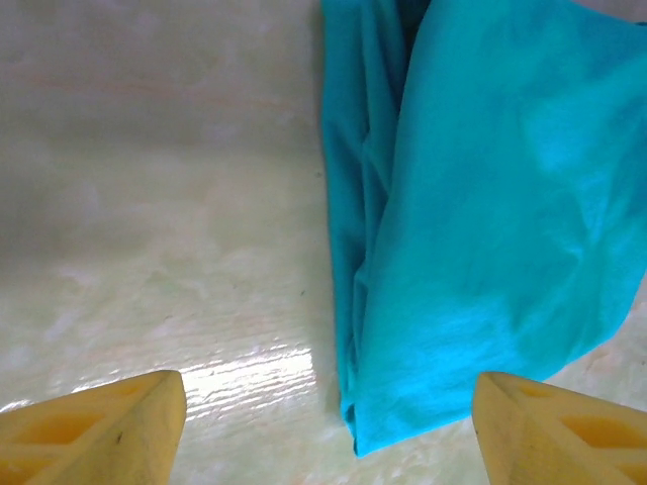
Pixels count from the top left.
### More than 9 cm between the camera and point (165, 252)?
Yes.

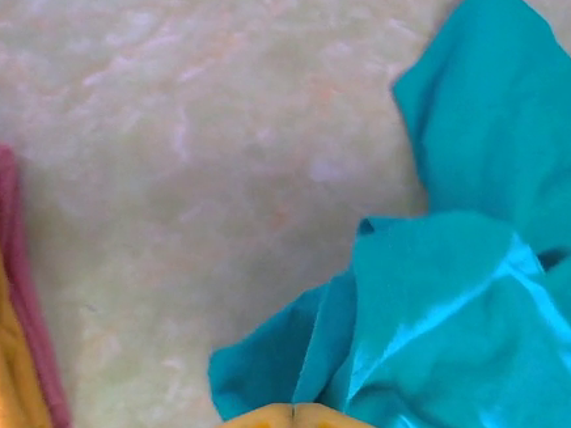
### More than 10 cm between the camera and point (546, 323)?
Yes.

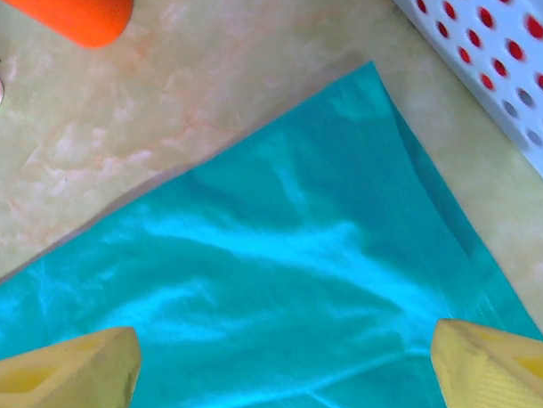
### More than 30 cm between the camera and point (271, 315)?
No.

